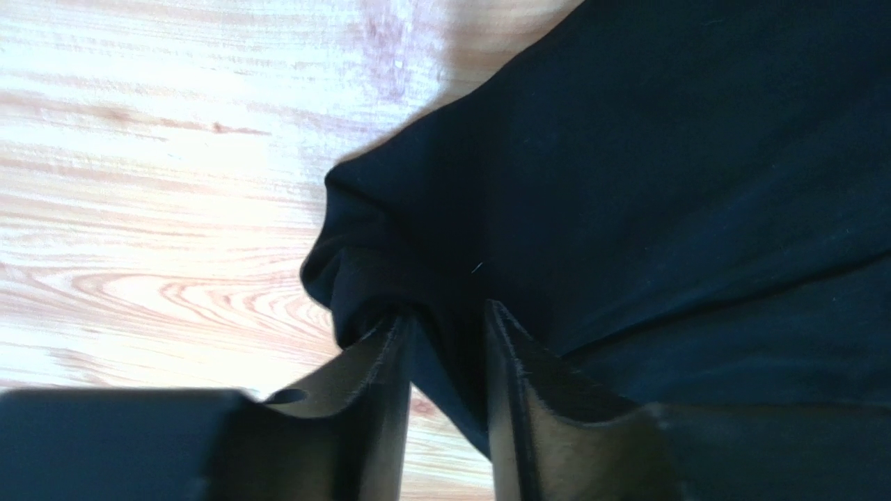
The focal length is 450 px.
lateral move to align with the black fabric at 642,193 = 0.07 meters to the right.
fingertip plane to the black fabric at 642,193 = 0.03 meters.
